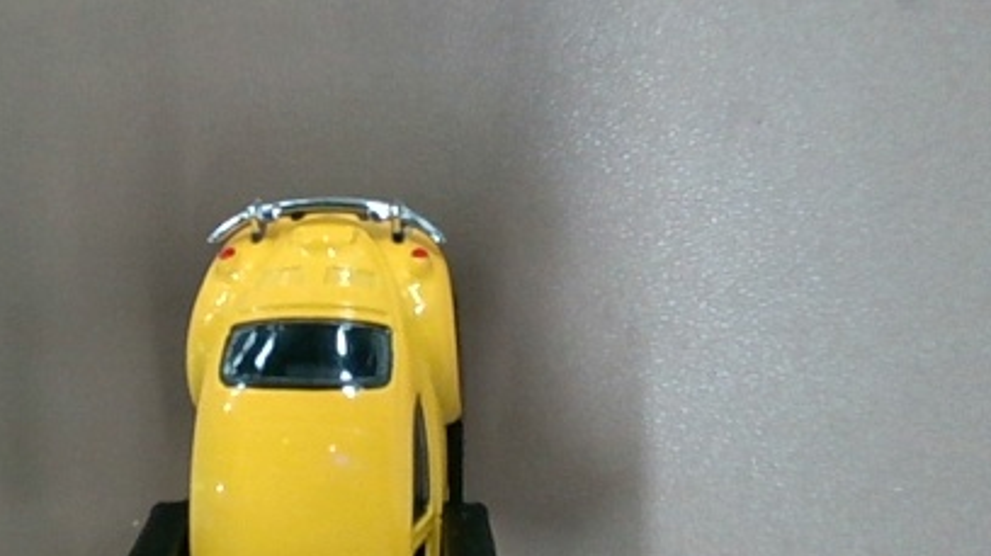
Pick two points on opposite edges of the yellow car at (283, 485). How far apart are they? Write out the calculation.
Actual span ≈ 3.8 cm
Endpoints: (190, 485), (450, 485)
Span in the image = 450 − 190 = 260 px
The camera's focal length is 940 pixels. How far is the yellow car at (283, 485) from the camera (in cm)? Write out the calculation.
Distance from the camera = focal length × actual span / span in the image = 940 × 3.8 / 260 = 13.7 cm
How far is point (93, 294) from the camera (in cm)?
17.5
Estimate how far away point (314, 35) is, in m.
0.170
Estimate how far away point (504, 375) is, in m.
0.168
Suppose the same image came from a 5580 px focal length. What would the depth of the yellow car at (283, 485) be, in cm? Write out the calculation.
Distance from the camera = focal length × actual span / span in the image = 5580 × 3.8 / 260 = 81.6 cm
